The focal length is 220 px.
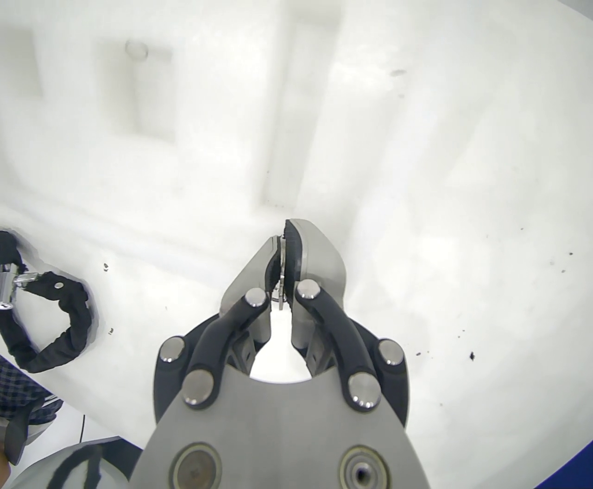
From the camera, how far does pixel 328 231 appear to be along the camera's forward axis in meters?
0.149

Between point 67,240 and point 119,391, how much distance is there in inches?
8.54

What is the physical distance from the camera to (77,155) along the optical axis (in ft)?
0.574

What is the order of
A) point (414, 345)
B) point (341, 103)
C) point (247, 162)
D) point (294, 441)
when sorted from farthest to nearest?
point (414, 345) → point (247, 162) → point (341, 103) → point (294, 441)

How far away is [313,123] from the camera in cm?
13.0

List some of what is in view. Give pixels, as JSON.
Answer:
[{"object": "key", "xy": [280, 282]}]

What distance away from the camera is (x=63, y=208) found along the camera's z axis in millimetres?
200

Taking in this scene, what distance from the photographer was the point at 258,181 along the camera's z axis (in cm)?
14.8

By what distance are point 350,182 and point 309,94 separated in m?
0.056

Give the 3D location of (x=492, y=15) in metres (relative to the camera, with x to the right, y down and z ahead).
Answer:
(0.116, -0.123, 0.105)

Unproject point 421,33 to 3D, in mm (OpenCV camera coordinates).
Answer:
(70, -105, 106)

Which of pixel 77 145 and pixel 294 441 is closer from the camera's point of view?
pixel 294 441

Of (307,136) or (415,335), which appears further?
(415,335)

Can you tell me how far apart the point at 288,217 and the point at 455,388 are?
224mm

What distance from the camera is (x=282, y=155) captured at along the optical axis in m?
0.139

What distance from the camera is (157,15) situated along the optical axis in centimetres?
12.6

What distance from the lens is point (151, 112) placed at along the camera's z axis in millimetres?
149

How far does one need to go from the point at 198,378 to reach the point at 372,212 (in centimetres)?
12.4
